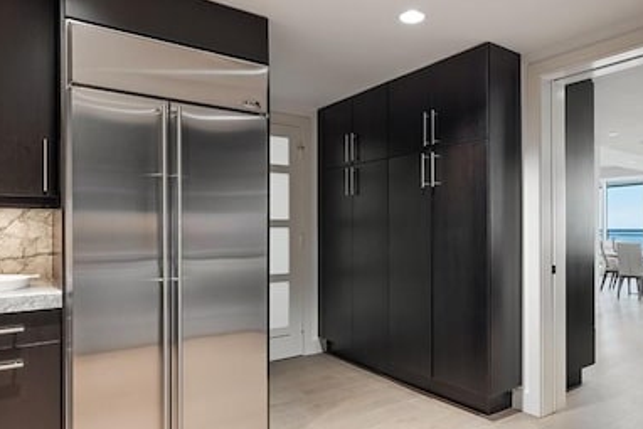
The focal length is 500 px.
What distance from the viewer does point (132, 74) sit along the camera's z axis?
251 centimetres

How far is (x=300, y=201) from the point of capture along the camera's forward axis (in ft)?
16.5

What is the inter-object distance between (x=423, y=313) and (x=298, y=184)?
79.7 inches

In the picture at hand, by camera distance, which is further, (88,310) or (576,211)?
(576,211)

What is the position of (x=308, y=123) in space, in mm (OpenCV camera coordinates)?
(-93, -895, 5095)

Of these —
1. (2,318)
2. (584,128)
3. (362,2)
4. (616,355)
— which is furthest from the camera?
(616,355)

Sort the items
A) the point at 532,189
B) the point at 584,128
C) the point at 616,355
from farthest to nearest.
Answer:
the point at 616,355, the point at 584,128, the point at 532,189

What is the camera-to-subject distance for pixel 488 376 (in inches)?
119

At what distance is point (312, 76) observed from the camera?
401 centimetres

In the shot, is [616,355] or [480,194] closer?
[480,194]

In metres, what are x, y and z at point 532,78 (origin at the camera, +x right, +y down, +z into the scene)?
(1.42, -0.91, 3.22)

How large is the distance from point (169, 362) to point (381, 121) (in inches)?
97.0

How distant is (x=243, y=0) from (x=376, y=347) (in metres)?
2.74

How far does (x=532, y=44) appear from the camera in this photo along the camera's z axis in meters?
3.09

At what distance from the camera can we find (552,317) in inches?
124

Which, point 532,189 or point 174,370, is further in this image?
point 532,189

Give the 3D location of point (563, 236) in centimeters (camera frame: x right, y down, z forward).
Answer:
(168, 15, 323)

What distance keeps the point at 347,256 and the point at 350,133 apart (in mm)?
1098

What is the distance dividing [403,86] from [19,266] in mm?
2718

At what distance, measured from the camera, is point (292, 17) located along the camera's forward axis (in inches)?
115

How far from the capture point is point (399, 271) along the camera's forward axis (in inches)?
150

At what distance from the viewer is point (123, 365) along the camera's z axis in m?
2.44

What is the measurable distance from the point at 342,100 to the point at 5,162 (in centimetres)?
278
